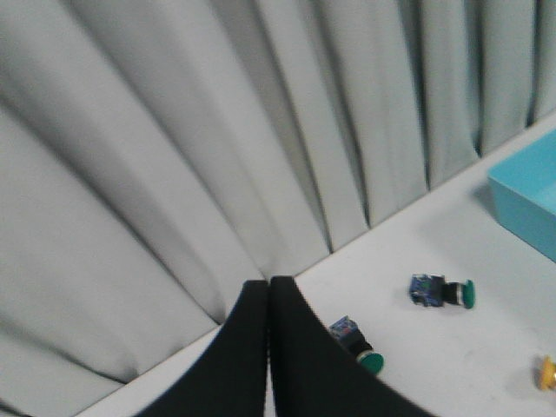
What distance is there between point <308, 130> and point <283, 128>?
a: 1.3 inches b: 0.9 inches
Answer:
a
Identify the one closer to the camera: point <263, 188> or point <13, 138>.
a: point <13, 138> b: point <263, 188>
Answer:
a
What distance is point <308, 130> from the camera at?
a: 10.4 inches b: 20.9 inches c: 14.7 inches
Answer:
b
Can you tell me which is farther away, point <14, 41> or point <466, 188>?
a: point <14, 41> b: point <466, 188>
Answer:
b
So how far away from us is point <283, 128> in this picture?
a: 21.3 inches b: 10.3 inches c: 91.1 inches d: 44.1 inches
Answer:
a
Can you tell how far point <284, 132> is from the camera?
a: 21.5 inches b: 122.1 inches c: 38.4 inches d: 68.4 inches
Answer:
a
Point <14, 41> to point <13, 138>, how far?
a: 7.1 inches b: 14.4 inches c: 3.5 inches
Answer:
c
